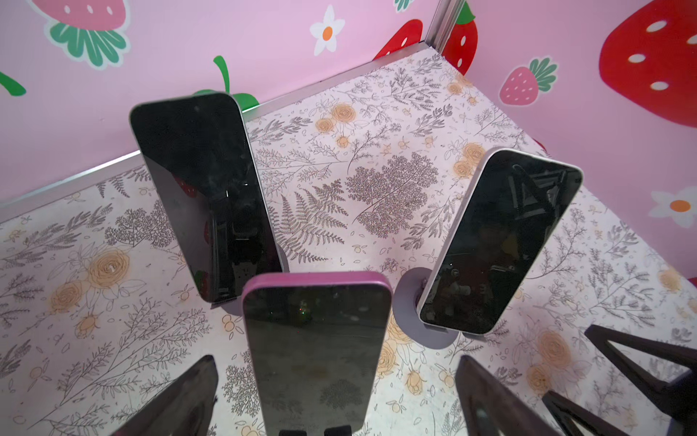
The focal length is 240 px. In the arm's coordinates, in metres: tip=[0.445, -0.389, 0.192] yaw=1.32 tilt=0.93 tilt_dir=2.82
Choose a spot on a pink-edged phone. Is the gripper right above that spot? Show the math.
Pink-edged phone: pixel (315, 351)
Going straight down, the gripper lands at: (329, 366)
Error right in the image ≈ -0.008 m
Error up in the image ≈ 0.006 m
Image right, in the arm's axes = (cos(yaw), sin(yaw)) = (cos(1.32), sin(1.32)) = (0.248, 0.969)
Image up, in the arm's axes = (-sin(yaw), cos(yaw)) = (-0.969, 0.248)
Move = error right × image right + error up × image up = -0.008 × (0.248, 0.969) + 0.006 × (-0.969, 0.248) = (-0.008, -0.006) m
New position = tip + move = (0.445, -0.389) + (-0.008, -0.006) = (0.437, -0.395) m
Distance to move = √((-0.008)² + (-0.006)²) = 0.010 m
Lined up (within 0.02 m)? 0.010 < 0.02, so yes
